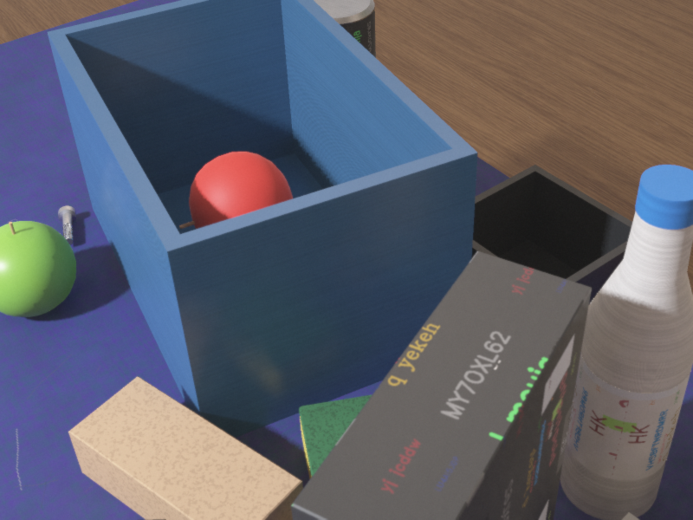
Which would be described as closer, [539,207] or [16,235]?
[16,235]

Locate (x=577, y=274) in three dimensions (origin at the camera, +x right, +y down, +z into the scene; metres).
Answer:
(0.156, 0.010, 0.660)

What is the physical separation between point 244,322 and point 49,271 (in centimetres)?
20.0

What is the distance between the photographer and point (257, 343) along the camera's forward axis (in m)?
0.612

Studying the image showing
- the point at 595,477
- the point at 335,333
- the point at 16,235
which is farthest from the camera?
the point at 16,235

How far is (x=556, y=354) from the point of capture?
1.398ft

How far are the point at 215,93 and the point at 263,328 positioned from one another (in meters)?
0.298

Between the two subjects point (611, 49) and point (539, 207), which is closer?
point (539, 207)

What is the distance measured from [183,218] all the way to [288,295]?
0.265 meters

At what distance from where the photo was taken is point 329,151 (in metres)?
0.815

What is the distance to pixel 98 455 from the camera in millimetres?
598

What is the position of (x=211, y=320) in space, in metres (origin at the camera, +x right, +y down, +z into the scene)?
(-0.081, 0.036, 0.583)

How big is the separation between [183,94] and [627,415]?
0.466 meters

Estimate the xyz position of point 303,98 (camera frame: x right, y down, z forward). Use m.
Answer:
(-0.037, -0.138, 0.834)

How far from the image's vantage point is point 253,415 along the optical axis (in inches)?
25.58

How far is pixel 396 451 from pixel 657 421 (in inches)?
8.54

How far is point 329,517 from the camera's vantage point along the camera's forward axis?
0.359 meters

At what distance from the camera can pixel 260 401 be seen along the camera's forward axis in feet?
2.116

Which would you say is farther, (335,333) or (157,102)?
(157,102)

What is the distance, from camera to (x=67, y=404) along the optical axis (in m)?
0.683

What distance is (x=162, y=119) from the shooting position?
82.4 centimetres

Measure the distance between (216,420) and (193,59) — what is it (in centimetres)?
32.1

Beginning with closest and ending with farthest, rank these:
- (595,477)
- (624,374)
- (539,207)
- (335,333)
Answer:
(624,374)
(595,477)
(335,333)
(539,207)
